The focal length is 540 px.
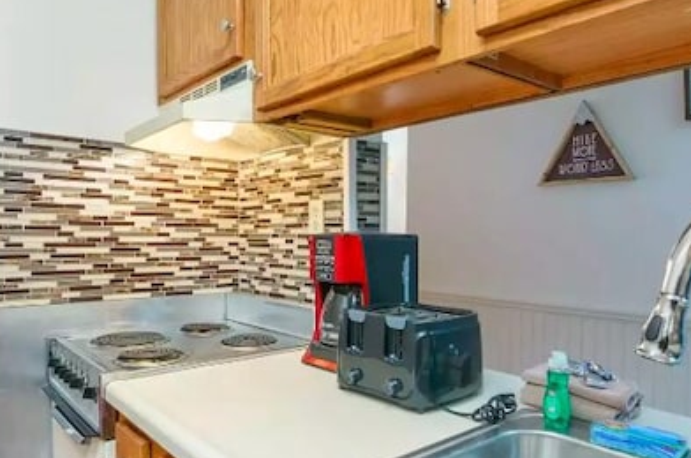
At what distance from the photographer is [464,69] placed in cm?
101

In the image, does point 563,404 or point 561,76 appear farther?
point 561,76

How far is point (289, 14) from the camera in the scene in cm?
122

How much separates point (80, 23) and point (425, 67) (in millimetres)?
1202

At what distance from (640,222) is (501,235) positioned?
0.72 metres

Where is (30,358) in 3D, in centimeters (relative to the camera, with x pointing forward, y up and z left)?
(157, -37, 88)

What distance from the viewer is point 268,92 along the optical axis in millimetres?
1292

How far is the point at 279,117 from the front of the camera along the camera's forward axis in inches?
52.8

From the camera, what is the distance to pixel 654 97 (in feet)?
7.37

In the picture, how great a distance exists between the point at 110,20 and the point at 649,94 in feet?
6.85

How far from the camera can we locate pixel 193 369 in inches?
50.3

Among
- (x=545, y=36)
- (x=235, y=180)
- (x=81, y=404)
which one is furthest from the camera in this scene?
(x=235, y=180)

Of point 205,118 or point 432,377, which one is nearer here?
point 432,377

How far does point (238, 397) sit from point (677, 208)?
1.97m

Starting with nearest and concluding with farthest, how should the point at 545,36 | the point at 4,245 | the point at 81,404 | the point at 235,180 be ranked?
the point at 545,36 < the point at 81,404 < the point at 4,245 < the point at 235,180

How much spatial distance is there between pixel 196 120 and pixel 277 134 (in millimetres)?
278

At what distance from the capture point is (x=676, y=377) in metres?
2.08

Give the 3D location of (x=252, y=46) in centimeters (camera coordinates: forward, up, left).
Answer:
(136, 45, 22)

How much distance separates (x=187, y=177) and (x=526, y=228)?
5.55 ft

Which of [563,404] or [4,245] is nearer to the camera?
[563,404]

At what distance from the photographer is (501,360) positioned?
8.92 feet

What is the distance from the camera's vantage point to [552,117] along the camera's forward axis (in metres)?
2.63

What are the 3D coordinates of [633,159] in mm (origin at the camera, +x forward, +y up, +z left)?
(2307, 303, -1264)
